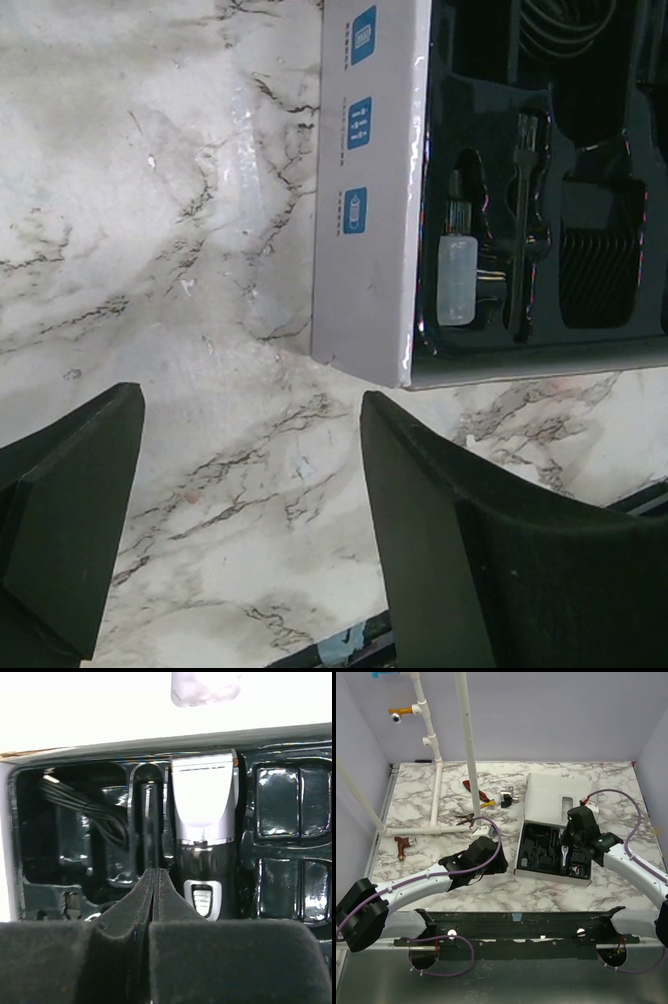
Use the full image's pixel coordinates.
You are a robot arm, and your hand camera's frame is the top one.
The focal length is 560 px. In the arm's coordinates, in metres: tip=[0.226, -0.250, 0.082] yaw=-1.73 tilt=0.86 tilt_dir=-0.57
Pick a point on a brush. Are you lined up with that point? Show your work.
Brush: pixel (526, 201)
Where the gripper would land if it went straight down: (177, 366)
Error right in the picture ~ 0.116 m
Error up in the picture ~ 0.061 m
Picture right, in the arm's axes = (cos(yaw), sin(yaw)) = (cos(-1.73), sin(-1.73)) = (-0.159, -0.987)
Picture up, in the arm's axes = (-sin(yaw), cos(yaw)) = (0.987, -0.159)
Move = error right * picture right + error up * picture up = 0.116 * (-0.159, -0.987) + 0.061 * (0.987, -0.159) = (0.042, -0.124) m
New position = tip + move = (0.226, -0.250) + (0.042, -0.124) = (0.268, -0.374) m
Distance to move = sqrt(0.042**2 + (-0.124)**2) = 0.131 m
Lined up (within 0.02 m)? 0.131 >= 0.02, so no
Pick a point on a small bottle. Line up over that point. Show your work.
Small bottle: pixel (457, 279)
Where the gripper would land if it went straight down: (177, 366)
Error right in the picture ~ 0.085 m
Error up in the picture ~ 0.033 m
Picture right, in the arm's axes = (cos(yaw), sin(yaw)) = (cos(-1.73), sin(-1.73)) = (-0.159, -0.987)
Picture up, in the arm's axes = (-sin(yaw), cos(yaw)) = (0.987, -0.159)
Move = error right * picture right + error up * picture up = 0.085 * (-0.159, -0.987) + 0.033 * (0.987, -0.159) = (0.019, -0.089) m
New position = tip + move = (0.226, -0.250) + (0.019, -0.089) = (0.245, -0.339) m
Distance to move = sqrt(0.019**2 + (-0.089)**2) = 0.091 m
Lined up before the move (within 0.02 m)? 0.091 >= 0.02, so no
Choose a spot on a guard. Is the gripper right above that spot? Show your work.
Guard: pixel (599, 257)
Where the gripper would land if it went straight down: (177, 366)
Error right in the picture ~ 0.161 m
Error up in the picture ~ 0.041 m
Picture right, in the arm's axes = (cos(yaw), sin(yaw)) = (cos(-1.73), sin(-1.73)) = (-0.159, -0.987)
Picture up, in the arm's axes = (-sin(yaw), cos(yaw)) = (0.987, -0.159)
Move = error right * picture right + error up * picture up = 0.161 * (-0.159, -0.987) + 0.041 * (0.987, -0.159) = (0.015, -0.165) m
New position = tip + move = (0.226, -0.250) + (0.015, -0.165) = (0.241, -0.415) m
Distance to move = sqrt(0.015**2 + (-0.165)**2) = 0.166 m
Lined up (within 0.02 m)? 0.166 >= 0.02, so no
